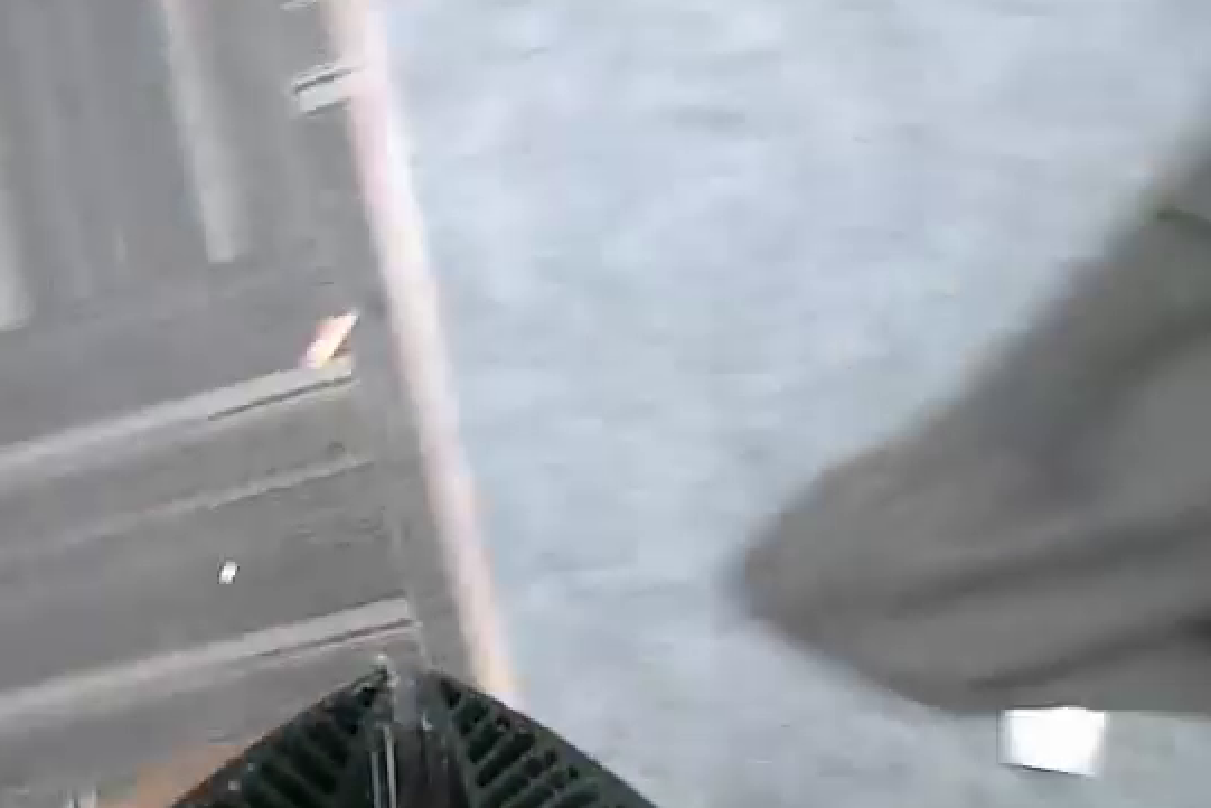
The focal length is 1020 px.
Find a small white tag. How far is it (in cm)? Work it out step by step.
Location: (1055, 744)
Edge pixels: (997, 733), (1104, 744)
Size in the image = √((1104 − 997)² + (744 − 733)²) = 108 px
Actual size ≈ 2.1 cm
Distance from the camera = focal length × actual size / size in the image = 1020 × 2.1 / 108 = 19.8 cm
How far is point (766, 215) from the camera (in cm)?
21.8
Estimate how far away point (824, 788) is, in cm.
22.2
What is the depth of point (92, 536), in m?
0.24
